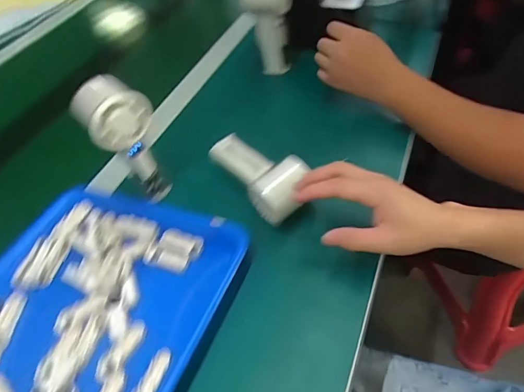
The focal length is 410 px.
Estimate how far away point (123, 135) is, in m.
0.431
